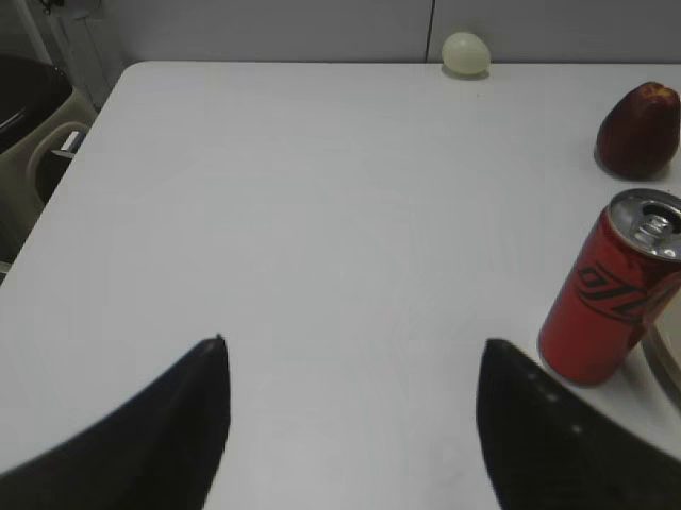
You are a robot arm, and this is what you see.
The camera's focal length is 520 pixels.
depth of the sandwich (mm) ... not in this picture
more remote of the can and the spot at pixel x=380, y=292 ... spot at pixel x=380, y=292
